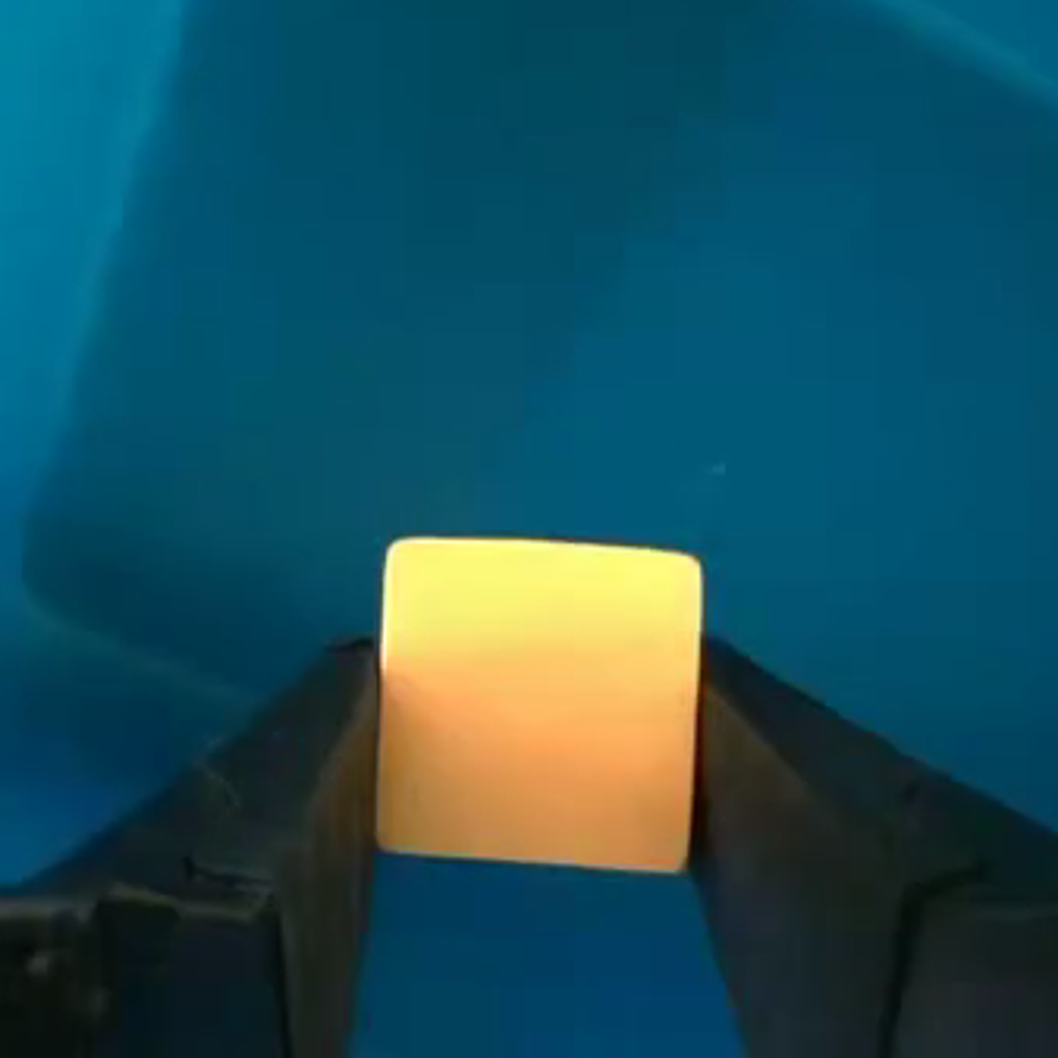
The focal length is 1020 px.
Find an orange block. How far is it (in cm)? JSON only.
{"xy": [538, 632], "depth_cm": 9.5}
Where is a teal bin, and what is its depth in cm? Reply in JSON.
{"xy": [824, 255], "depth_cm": 17.6}
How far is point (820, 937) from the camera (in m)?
0.071
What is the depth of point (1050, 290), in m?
0.177
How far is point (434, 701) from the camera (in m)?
0.095
